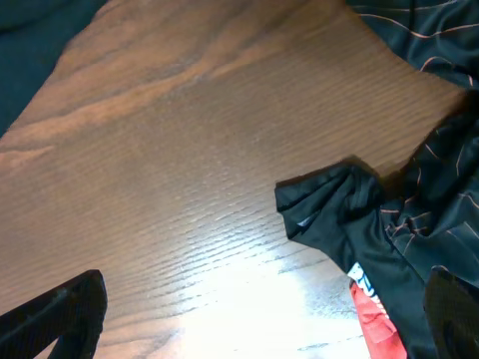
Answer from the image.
The black garment seen at (9, 35) lies ahead of the gripper tips, along the gripper axis, by 20.2 cm.
Lining the jaws up with the black garment seen at (9, 35) requires a translation of 20.0 cm to the left and 6.9 cm up.
